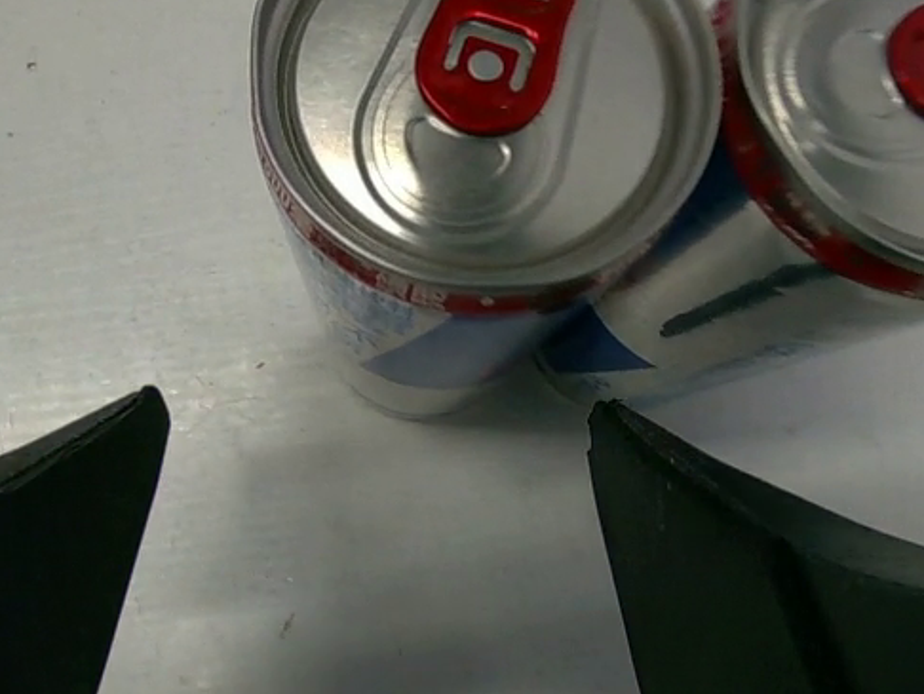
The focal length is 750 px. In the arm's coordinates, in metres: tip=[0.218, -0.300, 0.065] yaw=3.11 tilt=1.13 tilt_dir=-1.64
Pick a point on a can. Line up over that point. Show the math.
Can: at (485, 78)
Where the gripper would land: (374, 414)
Error right in the picture ≈ 0.009 m
Error up in the picture ≈ 0.026 m
Picture right, in the arm's axes = (cos(yaw), sin(yaw)) = (cos(3.11), sin(3.11)) = (-1.000, 0.032)
Picture up, in the arm's axes = (-sin(yaw), cos(yaw)) = (-0.032, -1.000)
Move = error right · picture right + error up · picture up = 0.009 · (-1.000, 0.032) + 0.026 · (-0.032, -1.000) = (-0.010, -0.026) m
Target = tip + move = (0.218, -0.300) + (-0.010, -0.026) = (0.208, -0.326) m
Distance to move = √((-0.010)² + (-0.026)²) = 0.028 m
Lined up before the move (within 0.02 m)? 0.028 ≥ 0.02, so no
